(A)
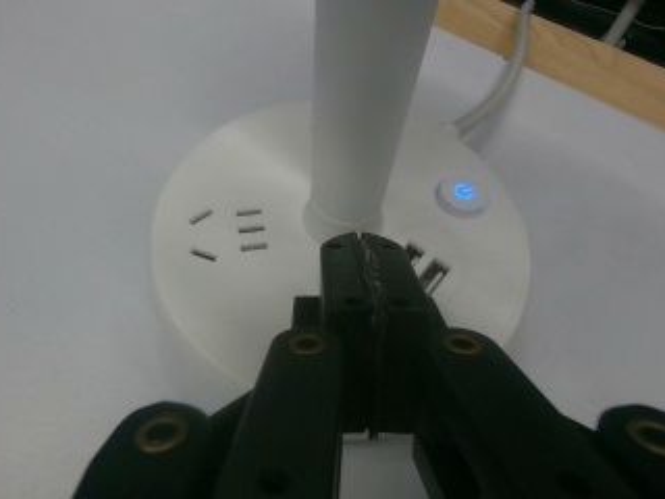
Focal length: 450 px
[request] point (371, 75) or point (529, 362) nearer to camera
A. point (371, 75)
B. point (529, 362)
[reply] A. point (371, 75)
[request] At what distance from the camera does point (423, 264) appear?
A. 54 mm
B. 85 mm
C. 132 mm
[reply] C. 132 mm
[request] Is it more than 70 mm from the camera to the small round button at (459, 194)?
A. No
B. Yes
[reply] B. Yes
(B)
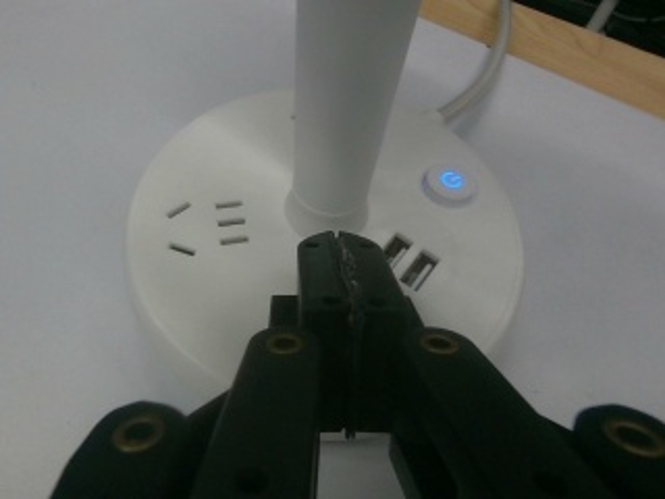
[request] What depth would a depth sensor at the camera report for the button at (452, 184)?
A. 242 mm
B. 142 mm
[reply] B. 142 mm
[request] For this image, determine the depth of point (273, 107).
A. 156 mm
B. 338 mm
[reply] A. 156 mm
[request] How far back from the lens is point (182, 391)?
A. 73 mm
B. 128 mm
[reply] B. 128 mm
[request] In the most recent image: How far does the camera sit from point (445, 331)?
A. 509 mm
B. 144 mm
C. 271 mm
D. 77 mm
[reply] D. 77 mm
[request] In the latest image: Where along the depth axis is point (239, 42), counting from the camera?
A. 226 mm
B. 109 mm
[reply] A. 226 mm
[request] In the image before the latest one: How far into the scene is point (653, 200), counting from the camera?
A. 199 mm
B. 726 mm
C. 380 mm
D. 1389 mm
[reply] A. 199 mm
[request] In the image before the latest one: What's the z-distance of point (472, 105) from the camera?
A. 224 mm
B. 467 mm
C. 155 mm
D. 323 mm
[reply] A. 224 mm
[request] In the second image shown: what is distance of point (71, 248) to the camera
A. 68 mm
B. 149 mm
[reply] B. 149 mm
